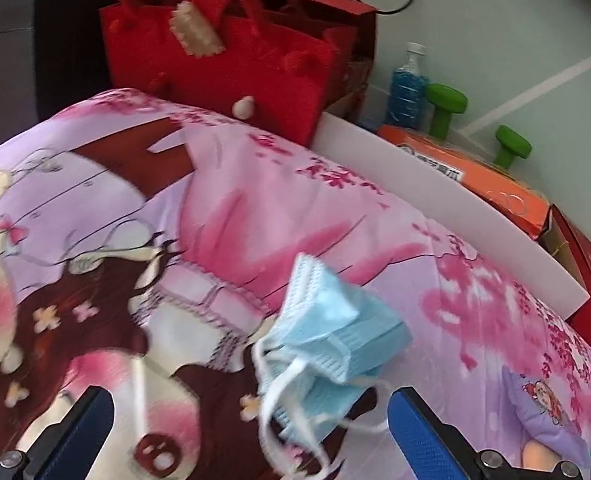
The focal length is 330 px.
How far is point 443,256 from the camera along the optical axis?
0.27m

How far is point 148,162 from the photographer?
8.83 inches

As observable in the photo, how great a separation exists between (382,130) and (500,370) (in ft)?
1.05

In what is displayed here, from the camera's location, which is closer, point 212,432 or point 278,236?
point 212,432

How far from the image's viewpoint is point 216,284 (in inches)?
6.79

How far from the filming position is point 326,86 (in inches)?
11.94

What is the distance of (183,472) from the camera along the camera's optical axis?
0.10 metres

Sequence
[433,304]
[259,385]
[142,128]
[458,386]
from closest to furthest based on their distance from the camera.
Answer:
1. [259,385]
2. [458,386]
3. [433,304]
4. [142,128]

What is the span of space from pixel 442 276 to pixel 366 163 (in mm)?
154

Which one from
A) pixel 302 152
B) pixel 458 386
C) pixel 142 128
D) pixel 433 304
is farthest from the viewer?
pixel 302 152

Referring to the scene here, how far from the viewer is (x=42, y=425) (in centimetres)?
8.9

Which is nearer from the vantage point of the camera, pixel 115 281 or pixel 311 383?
pixel 311 383

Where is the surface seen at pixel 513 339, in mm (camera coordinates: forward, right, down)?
(230, 193, 75)

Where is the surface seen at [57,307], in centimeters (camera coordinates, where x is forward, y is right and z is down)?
(12.6, -11.4, 2.9)

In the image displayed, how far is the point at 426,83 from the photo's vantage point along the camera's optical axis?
49.7 centimetres

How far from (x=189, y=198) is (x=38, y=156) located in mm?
120

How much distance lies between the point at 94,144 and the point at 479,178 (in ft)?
1.27

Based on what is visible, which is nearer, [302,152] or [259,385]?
[259,385]

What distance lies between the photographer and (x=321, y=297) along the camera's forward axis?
6.02 inches

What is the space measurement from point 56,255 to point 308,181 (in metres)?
0.20

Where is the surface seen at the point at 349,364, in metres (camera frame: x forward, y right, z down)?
(0.113, 0.021, 0.045)

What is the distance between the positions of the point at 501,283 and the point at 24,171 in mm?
417

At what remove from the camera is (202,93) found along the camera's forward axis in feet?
1.18
